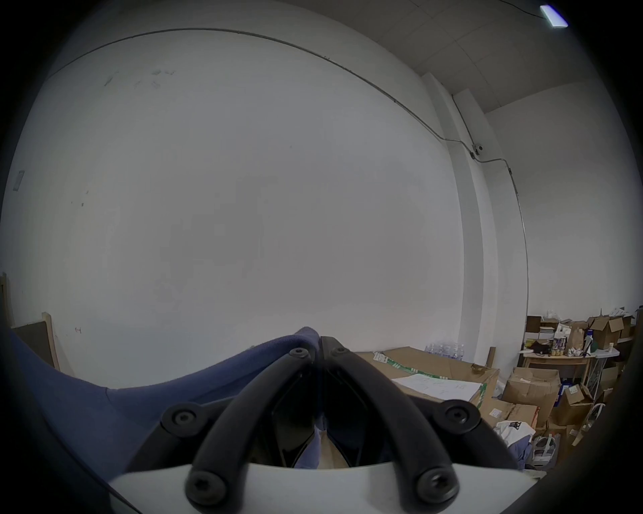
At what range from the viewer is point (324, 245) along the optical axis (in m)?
0.84

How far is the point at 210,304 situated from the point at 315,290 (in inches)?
17.04

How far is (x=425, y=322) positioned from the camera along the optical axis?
1.19 m

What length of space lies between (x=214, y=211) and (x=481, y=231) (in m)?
1.89

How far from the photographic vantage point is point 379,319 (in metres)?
0.97

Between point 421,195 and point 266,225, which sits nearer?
point 266,225

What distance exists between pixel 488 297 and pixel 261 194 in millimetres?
1947

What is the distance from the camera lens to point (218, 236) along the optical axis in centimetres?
63.5

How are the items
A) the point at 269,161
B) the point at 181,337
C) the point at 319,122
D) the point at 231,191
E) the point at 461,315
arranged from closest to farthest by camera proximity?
1. the point at 181,337
2. the point at 231,191
3. the point at 269,161
4. the point at 319,122
5. the point at 461,315

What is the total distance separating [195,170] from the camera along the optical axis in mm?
595

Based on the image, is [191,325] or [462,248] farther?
[462,248]

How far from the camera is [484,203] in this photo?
140.0cm

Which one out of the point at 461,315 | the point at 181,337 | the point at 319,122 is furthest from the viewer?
the point at 461,315

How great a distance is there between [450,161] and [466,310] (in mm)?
1519

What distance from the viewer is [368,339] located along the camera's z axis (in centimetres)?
92.6

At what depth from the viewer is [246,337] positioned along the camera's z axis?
2.145 feet

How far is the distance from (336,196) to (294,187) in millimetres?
218

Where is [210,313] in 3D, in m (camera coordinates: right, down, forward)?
(-0.404, 0.205, 0.598)

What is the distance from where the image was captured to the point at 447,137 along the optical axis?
57.06 inches

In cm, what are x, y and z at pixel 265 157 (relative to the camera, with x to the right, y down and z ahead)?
(-24.6, -44.1, 74.0)

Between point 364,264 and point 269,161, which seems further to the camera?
point 364,264

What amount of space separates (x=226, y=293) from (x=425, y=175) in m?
1.56

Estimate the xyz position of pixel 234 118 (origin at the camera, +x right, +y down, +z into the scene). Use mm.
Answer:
(-406, -652, 678)
